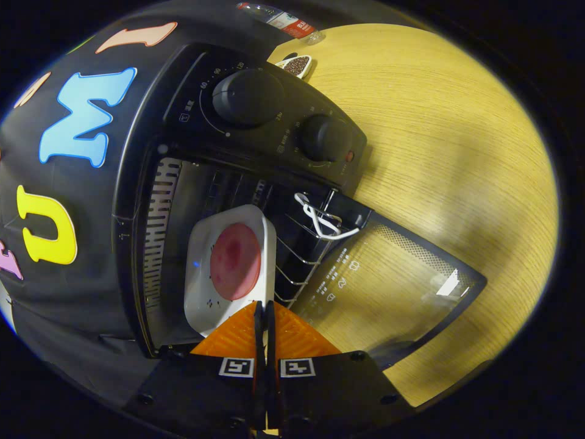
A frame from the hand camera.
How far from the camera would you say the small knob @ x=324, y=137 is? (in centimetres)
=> 11.3 centimetres or so.
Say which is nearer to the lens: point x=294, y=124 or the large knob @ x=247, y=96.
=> The large knob @ x=247, y=96 is closer.
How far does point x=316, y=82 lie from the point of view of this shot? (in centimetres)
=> Maybe 26.3 centimetres.
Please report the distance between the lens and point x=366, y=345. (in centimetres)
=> About 14.4 centimetres.
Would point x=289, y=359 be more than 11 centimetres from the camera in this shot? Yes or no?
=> no
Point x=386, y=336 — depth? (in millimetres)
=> I'd say 133 millimetres.
